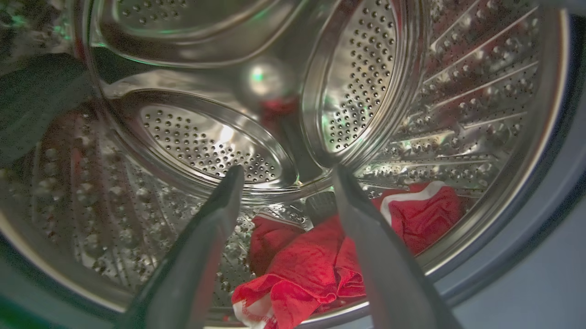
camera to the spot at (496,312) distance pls Depth: 157 mm.
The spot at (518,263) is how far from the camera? The camera is 156 mm from the spot at (518,263).
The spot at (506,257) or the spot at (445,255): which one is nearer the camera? The spot at (506,257) is the nearer one.
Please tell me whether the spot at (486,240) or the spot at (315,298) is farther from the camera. The spot at (315,298) is further.
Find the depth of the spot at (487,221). 194 mm from the camera.
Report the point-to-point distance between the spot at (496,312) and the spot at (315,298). About 152 mm apart.
